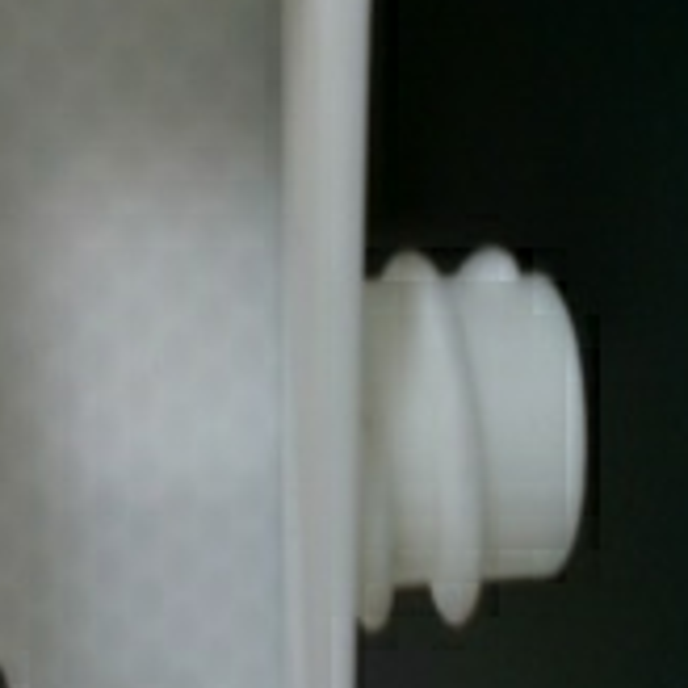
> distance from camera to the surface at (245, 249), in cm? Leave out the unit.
9.9
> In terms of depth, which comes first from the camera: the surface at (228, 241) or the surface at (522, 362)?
surface at (522, 362)
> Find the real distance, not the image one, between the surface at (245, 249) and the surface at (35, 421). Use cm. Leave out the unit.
3.5
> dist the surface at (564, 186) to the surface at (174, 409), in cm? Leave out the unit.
6.5
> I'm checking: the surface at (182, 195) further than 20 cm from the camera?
nope
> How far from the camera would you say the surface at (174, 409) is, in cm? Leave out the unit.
10.2
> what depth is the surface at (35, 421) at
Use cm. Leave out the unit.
9.9
